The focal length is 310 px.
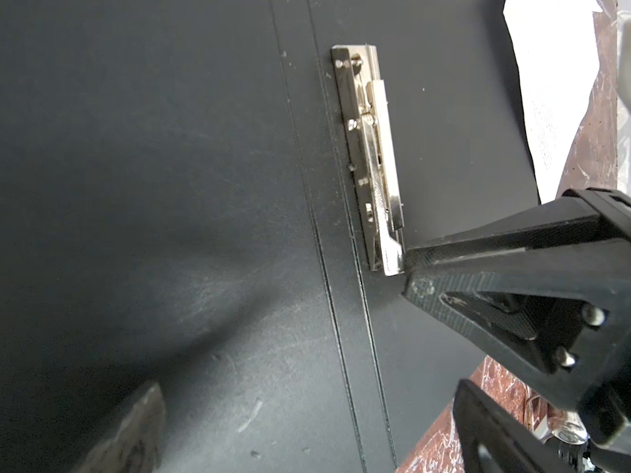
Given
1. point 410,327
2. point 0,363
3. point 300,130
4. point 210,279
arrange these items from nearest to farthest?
point 0,363
point 210,279
point 300,130
point 410,327

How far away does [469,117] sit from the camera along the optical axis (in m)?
0.213

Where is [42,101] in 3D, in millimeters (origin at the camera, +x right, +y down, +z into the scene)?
(-70, -32, 75)

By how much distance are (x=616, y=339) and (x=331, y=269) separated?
10.4 centimetres

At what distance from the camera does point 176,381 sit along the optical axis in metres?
0.100

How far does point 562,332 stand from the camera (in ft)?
0.421

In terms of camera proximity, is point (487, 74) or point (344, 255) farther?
point (487, 74)

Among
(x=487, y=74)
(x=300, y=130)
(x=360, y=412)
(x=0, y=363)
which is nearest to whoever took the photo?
(x=0, y=363)

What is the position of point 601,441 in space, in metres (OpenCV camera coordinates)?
(0.107, 0.072, 0.123)

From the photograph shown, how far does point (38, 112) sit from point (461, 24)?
23.3 cm

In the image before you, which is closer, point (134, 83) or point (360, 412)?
point (134, 83)

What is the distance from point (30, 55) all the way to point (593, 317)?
0.192 m

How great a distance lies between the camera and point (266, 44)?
0.113 metres

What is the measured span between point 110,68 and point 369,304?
0.135 metres

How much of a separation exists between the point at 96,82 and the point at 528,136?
12.89 inches

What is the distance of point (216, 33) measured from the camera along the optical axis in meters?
0.101

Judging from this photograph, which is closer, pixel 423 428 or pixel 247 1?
pixel 247 1

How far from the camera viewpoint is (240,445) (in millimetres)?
115

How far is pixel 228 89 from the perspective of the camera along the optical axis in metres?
0.105

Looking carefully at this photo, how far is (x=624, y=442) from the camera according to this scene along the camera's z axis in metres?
0.118

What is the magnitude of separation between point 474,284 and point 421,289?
0.021 m

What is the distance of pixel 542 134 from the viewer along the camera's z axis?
30.6 centimetres

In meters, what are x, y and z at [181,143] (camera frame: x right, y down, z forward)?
(-0.043, -0.028, 0.096)
